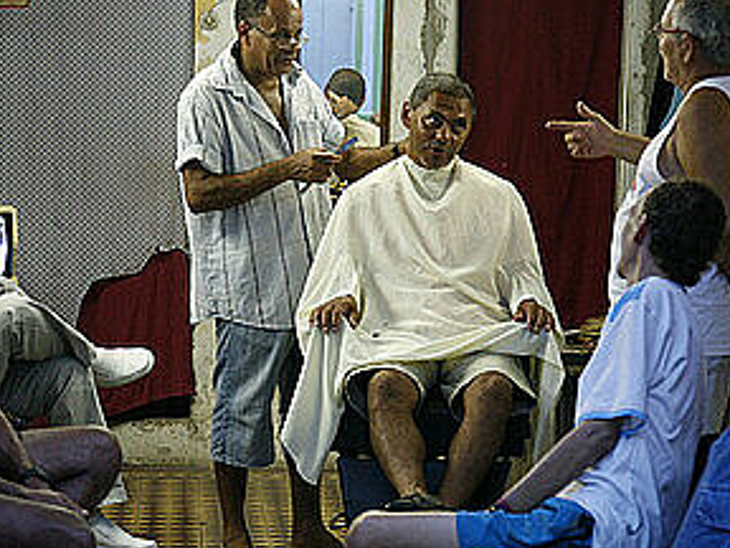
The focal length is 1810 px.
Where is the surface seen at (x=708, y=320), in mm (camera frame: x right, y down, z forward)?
(784, 108, 4197)

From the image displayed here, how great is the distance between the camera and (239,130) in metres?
5.56

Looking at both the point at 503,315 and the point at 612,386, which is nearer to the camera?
the point at 612,386

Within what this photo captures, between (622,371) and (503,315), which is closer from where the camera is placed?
(622,371)

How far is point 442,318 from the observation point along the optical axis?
525 cm

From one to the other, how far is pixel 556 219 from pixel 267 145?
2.57 m

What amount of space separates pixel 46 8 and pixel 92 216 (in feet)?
2.83

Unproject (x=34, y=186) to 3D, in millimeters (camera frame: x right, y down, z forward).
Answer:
(-1348, -357, 7333)

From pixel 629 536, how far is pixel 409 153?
7.56 feet

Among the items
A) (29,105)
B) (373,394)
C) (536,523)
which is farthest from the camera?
(29,105)

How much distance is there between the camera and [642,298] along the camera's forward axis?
3464 mm

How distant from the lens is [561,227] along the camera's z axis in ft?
25.9

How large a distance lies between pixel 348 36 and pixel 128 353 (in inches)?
91.2

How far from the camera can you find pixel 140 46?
734 centimetres

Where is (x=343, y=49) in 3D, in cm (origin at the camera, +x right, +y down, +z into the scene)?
(-9, -95, 771)

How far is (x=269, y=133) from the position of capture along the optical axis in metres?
5.60

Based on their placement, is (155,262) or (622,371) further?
(155,262)

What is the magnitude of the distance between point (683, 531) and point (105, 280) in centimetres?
458

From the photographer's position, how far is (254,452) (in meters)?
5.59

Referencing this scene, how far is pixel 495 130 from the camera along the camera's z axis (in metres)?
7.82

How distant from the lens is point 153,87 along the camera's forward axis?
24.1 feet

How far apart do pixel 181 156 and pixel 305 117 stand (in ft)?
1.43

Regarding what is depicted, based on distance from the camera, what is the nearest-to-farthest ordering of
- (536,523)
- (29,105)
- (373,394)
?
(536,523)
(373,394)
(29,105)
